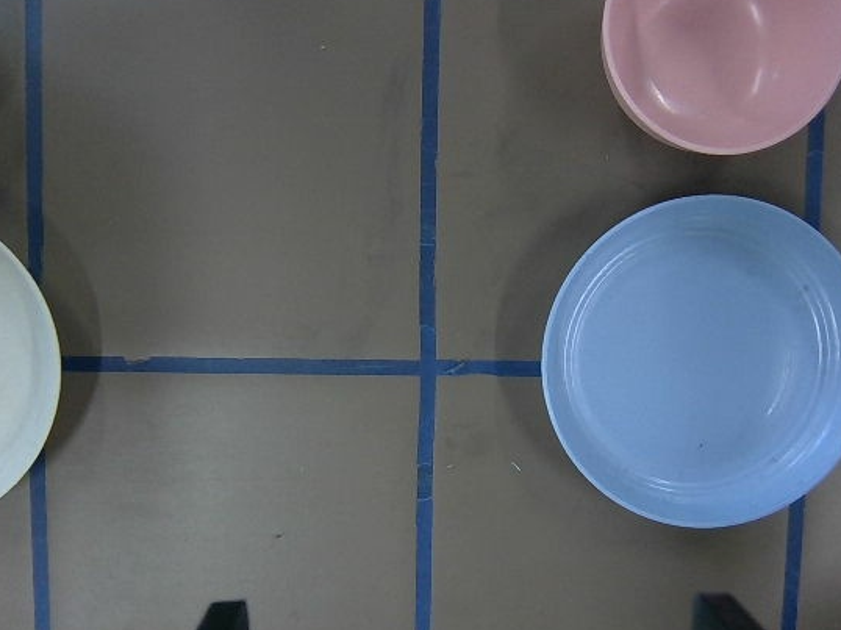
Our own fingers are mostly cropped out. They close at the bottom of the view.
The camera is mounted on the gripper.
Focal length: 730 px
Under 90cm from my fingertips to the pink plate at (724,63)?

Yes

Is moving up or moving down in the wrist cam view what aims the gripper at the blue plate at (710,347)?

Up

Does the end effector need a leftward or rightward shift to align with the blue plate at (710,347)?

Right

how far forward along the gripper's axis is the blue plate at (710,347) relative to the finger tips

30.2cm

